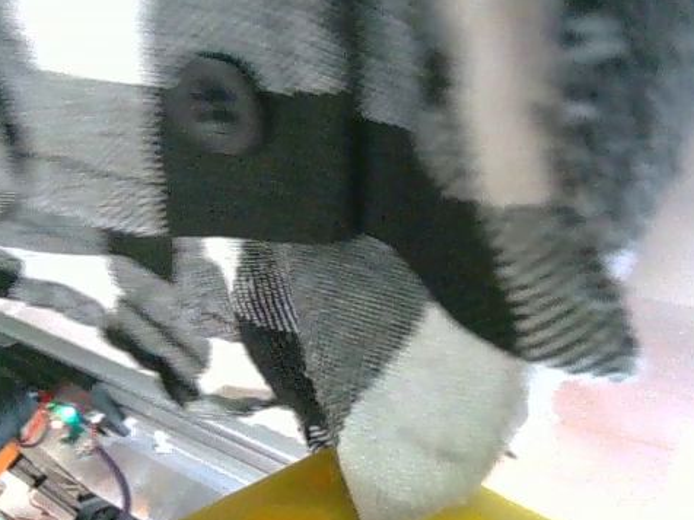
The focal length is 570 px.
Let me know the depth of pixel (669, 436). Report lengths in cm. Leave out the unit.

12.9

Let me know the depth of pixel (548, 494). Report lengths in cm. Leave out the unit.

18.0

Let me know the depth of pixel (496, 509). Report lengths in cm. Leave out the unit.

6.9

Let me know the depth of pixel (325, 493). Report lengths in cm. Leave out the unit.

7.4

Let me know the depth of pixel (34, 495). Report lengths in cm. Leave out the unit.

113.8

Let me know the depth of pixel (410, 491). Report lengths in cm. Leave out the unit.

7.2

